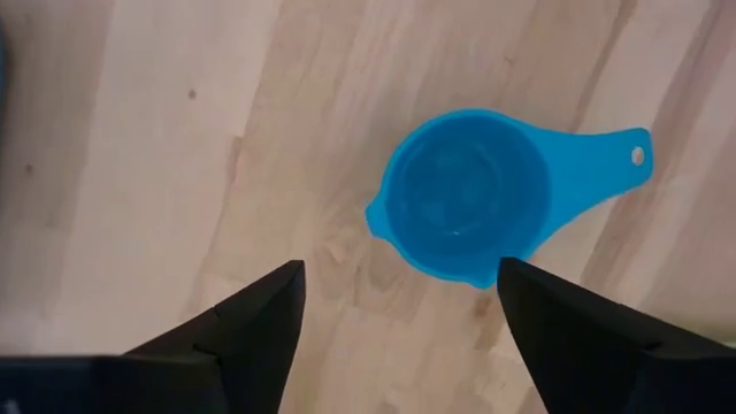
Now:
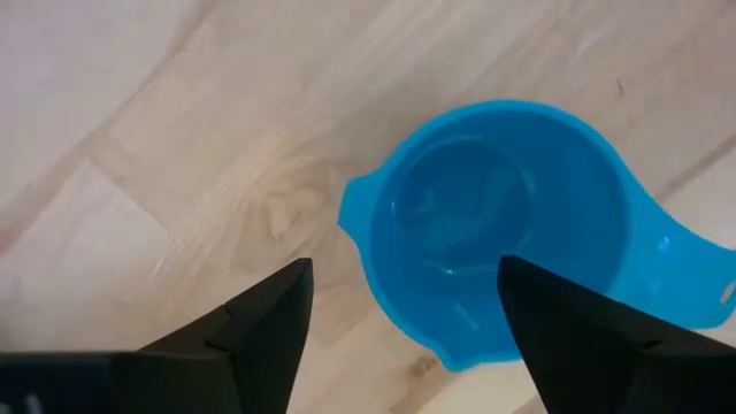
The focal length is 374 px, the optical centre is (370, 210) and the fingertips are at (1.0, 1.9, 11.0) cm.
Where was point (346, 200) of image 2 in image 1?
[370, 219]
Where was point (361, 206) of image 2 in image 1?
[379, 217]
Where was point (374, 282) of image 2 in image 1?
[413, 261]
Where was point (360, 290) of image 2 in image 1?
[411, 272]
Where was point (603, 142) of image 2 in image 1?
[506, 118]
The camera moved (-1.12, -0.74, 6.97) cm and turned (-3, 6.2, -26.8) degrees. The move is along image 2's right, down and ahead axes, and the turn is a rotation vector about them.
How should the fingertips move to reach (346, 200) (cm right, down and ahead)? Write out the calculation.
Match in image 1: (370, 219)
Lens distortion: small, but the shift is too small to rely on once the turn is undone
Depth by eye ≈ 11.5 cm
Right of the camera = (x − centre x) × depth / focal length = (346 − 370) × 11.5 / 374 = -0.7 cm
Down from the camera = (y − centre y) × depth / focal length = (200 − 210) × 11.5 / 374 = -0.3 cm
From the fingertips = (right, down, depth) − fingertips = (-0.7, -0.3, 11.5) − (1.0, 1.9, 11.0) = (-1.7, -2.2, 0.5) cm
Would closing now pinch that exact spot? no
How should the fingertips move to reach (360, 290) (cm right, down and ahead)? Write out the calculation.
Match in image 1: (411, 272)
Lens distortion: small
Without the rotation = (411, 272) rotated by (3, -6.2, 26.8) degrees = (344, 255)
Disparity in y = 255 − 290 = -35 px
Pixels from centre = 255 − 210 = 45 px
Depth = (focal length × move down − pixels from centre × move ahead) / disparity = (374 × (-0.74) − 45 × 6.97) / (-35) = (-276.76 − 313.65) / (-35) = -590.41 / (-35) = 16.9 cm
Right of the camera = (x − centre x) × depth / focal length = (360 − 370) × 16.9 / 374 = -0.5 cm
Down from the camera = (y − centre y) × depth / focal length = (290 − 210) × 16.9 / 374 = 3.6 cm
From the fingertips = (right, down, depth) − fingertips = (-0.5, 3.6, 16.9) − (1.0, 1.9, 11.0) = (-1.5, 1.7, 5.9) cm
Would closing now pinch that exact spot? no
